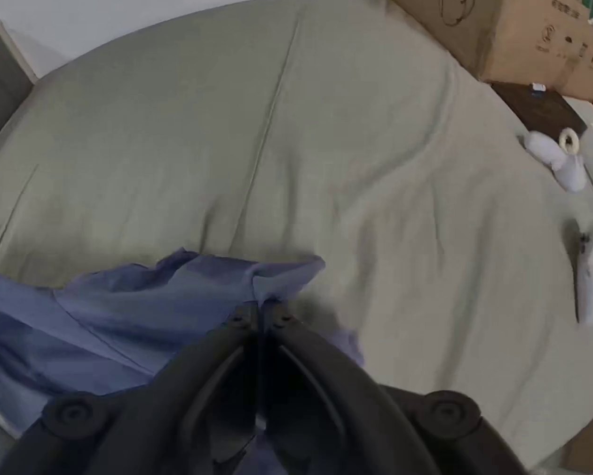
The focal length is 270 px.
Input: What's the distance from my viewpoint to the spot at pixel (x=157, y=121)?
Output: The estimated depth of the spot at pixel (x=157, y=121) from the camera is 37.0 cm.
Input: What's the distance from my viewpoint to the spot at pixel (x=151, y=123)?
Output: The estimated depth of the spot at pixel (x=151, y=123) from the camera is 36.9 cm.
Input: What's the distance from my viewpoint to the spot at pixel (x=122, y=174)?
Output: The estimated depth of the spot at pixel (x=122, y=174) from the camera is 32.6 cm.
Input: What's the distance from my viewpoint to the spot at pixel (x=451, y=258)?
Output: The estimated depth of the spot at pixel (x=451, y=258) from the camera is 25.4 cm.
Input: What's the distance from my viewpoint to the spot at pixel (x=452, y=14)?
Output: The estimated depth of the spot at pixel (x=452, y=14) from the camera is 37.0 cm.
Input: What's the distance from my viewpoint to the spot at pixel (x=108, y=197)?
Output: The estimated depth of the spot at pixel (x=108, y=197) from the camera is 31.1 cm.
